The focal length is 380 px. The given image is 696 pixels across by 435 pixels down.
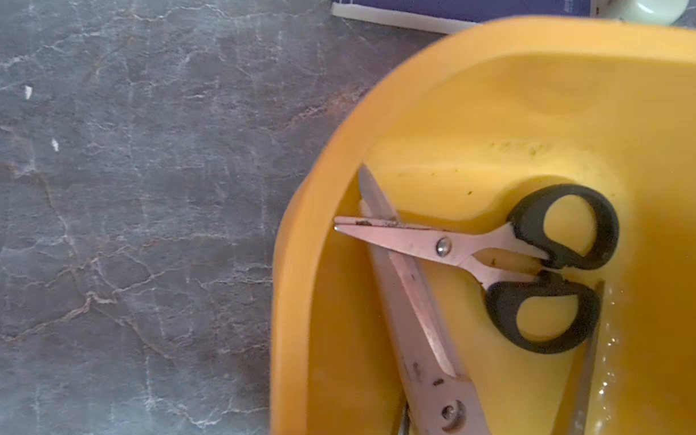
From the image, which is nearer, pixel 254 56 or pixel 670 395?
pixel 670 395

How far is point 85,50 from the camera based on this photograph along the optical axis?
0.18 meters

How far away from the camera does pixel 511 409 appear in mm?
172

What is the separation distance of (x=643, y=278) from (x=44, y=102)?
0.28 m

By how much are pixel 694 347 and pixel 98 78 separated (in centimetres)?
28.0

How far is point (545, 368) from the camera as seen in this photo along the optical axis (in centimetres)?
17.8

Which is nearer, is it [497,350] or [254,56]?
[497,350]

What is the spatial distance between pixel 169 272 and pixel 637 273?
204 millimetres

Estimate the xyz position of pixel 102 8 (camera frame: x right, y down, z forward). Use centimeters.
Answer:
(-12.7, -10.1, 19.1)

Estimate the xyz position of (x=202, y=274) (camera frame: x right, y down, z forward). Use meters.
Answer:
(-0.071, 0.026, 0.176)

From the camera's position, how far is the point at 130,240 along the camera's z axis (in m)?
0.17

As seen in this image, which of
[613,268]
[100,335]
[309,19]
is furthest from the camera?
[309,19]

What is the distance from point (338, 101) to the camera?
207mm

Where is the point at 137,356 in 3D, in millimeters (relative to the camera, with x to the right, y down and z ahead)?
(-99, 61, 162)

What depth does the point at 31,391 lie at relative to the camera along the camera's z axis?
0.15 m

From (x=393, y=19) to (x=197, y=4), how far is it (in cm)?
10.2

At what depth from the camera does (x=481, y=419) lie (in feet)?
0.47

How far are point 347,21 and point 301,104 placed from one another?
0.05 meters

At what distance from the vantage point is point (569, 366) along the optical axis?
0.18 meters

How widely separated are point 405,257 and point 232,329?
0.09 m

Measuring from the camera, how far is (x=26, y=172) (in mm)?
167

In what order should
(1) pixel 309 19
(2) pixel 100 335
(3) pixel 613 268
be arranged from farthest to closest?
(1) pixel 309 19 → (3) pixel 613 268 → (2) pixel 100 335

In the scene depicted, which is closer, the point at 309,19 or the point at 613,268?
the point at 613,268
